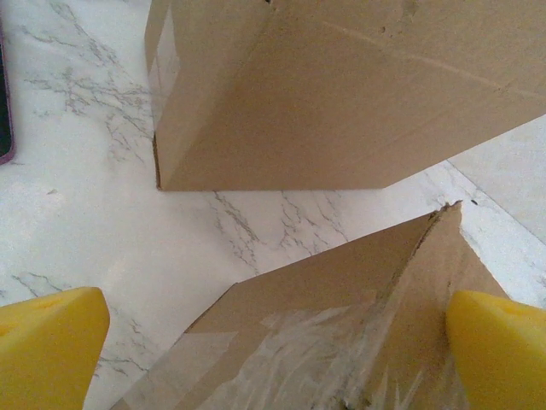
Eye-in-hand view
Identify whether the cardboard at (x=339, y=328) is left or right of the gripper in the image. right
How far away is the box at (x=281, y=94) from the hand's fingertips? around 8.9 cm
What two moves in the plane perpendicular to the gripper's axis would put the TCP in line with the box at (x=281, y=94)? 0.2 cm right, then 4.3 cm up
